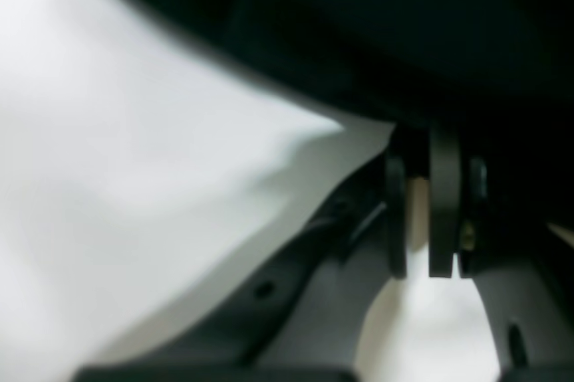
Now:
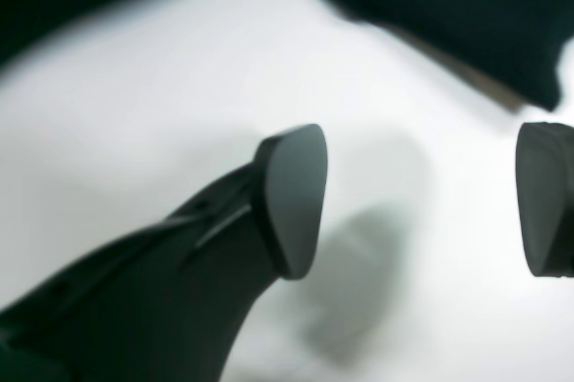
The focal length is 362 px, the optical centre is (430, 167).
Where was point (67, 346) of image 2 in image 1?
on the gripper
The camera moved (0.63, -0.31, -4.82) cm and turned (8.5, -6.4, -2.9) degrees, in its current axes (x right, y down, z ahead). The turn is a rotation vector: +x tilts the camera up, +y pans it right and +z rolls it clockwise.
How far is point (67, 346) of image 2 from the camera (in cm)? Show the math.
Same point in image 1: it moves with the camera, so can't triangulate
Depth ~ 4.5 cm
